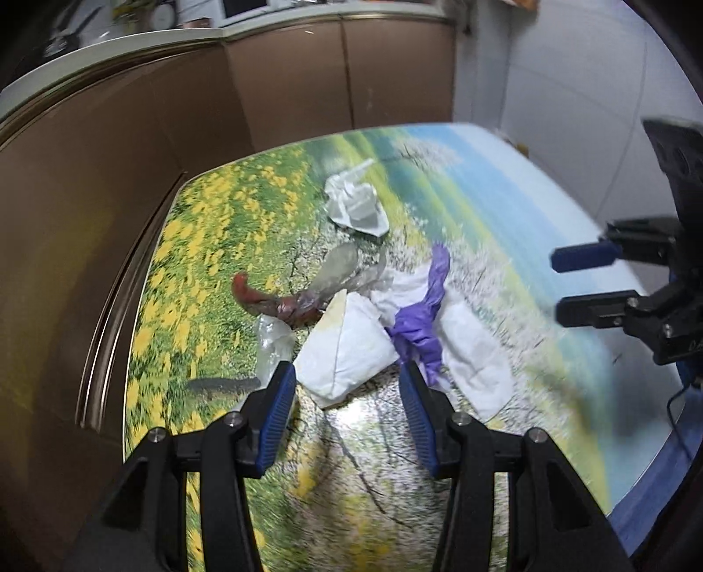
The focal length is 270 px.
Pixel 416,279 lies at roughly 0.217 m from the camera.
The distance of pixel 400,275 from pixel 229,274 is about 0.160 m.
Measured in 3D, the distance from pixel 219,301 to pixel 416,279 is 0.174 m.
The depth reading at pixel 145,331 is 0.216 m.
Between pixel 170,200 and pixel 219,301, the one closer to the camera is pixel 219,301.
